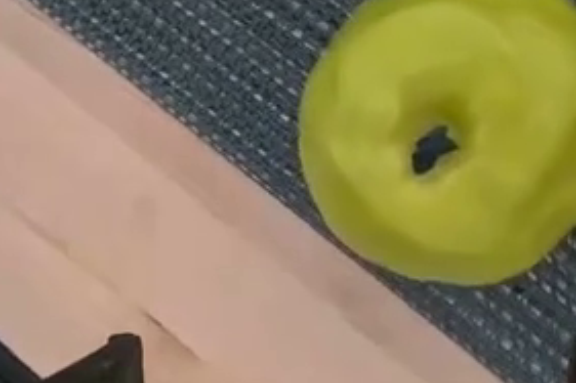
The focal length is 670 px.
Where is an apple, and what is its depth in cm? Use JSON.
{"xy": [462, 101], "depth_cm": 12.4}
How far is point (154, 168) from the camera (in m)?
0.225
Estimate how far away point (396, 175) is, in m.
0.130
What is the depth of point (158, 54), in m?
0.215
